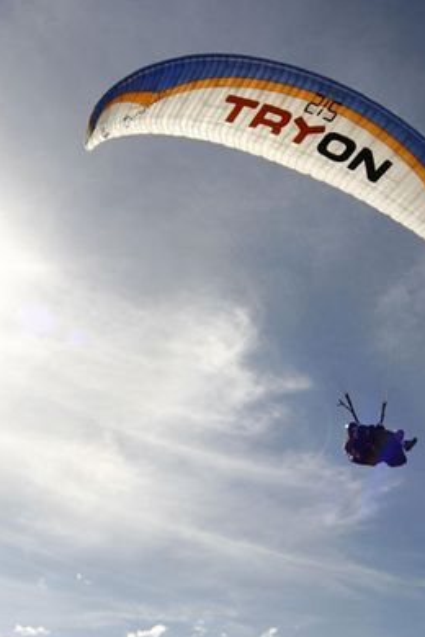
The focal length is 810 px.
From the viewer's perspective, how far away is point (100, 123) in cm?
1945

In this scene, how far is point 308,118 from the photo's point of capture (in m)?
18.0

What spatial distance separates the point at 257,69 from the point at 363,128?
2560 millimetres

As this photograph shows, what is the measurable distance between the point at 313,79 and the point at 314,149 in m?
1.56

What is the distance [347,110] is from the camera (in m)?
17.6

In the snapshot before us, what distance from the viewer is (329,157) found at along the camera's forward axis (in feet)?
60.2

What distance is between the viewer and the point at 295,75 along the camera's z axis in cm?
1754

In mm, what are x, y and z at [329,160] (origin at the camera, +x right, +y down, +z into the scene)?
(2557, -3476, 18406)

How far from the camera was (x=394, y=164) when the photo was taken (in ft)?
57.8

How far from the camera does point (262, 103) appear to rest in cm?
1812

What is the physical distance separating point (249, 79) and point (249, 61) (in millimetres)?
361

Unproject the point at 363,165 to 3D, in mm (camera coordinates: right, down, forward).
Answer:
(3233, -3285, 17990)

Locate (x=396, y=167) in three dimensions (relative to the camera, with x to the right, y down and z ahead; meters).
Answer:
(3.85, -3.18, 17.66)

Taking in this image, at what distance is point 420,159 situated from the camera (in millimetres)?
17293

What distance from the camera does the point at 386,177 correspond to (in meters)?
17.9
